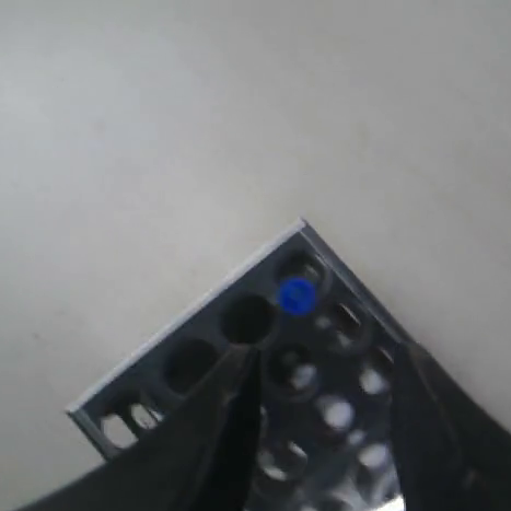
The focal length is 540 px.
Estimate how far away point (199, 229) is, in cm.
28.2
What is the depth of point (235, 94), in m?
0.30
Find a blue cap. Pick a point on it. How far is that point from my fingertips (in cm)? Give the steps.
Where the fingertips would meet: at (328, 383), depth ≈ 12.0 cm
Blue cap: at (297, 293), depth ≈ 16.7 cm
Ahead = object depth - fingertip depth = 16.7 - 12.0 = 4.7 cm
Right of the fingertips ≈ -1.0 cm
Down from the fingertips ≈ -1.5 cm
Distance = √(ahead² + right² + down²) = √(4.7² + (-1.0)² + (-1.5)²) = 5.0 cm
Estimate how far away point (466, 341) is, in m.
0.28
